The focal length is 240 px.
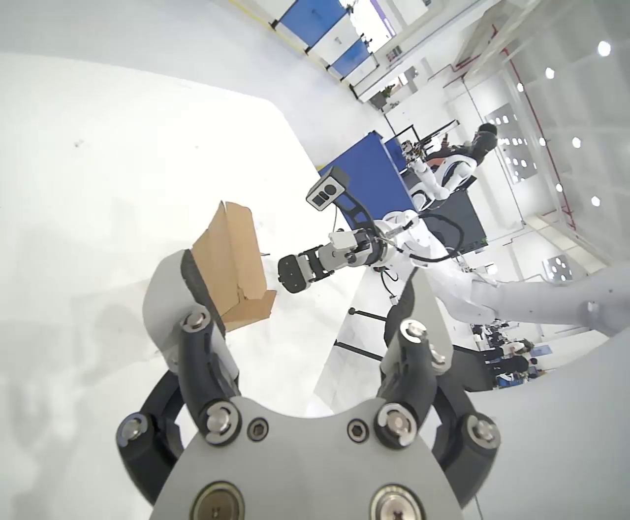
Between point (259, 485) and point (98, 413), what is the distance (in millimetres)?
230

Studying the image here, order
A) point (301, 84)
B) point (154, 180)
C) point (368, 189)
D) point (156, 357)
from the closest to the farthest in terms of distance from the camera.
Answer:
point (156, 357), point (154, 180), point (368, 189), point (301, 84)

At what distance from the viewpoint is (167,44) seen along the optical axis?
1451 millimetres

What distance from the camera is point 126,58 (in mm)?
1162

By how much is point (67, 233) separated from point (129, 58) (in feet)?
5.389

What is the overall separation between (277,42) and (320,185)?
4.317 metres

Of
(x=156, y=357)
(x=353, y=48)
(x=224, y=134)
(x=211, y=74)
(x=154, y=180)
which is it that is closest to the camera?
(x=156, y=357)

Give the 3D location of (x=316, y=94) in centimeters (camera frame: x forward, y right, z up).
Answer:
(383.8, 16.8, 286.7)

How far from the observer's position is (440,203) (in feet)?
7.316

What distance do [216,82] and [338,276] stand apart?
1987 mm

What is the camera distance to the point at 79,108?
26.3 cm

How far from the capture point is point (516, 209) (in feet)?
18.824

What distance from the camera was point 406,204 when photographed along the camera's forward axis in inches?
57.83

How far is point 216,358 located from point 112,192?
11.70 inches

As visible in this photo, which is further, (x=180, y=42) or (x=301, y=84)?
(x=301, y=84)

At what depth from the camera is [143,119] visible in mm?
331

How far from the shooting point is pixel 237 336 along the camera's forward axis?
322mm

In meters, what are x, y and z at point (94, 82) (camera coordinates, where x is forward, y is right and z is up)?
(0.288, -0.286, 0.248)

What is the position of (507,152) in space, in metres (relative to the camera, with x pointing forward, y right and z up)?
(5.618, 5.066, 2.871)

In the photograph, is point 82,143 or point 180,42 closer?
point 82,143

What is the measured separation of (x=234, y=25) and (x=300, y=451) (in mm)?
3557

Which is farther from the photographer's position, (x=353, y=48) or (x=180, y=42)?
(x=353, y=48)

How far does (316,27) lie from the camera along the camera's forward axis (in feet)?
12.980
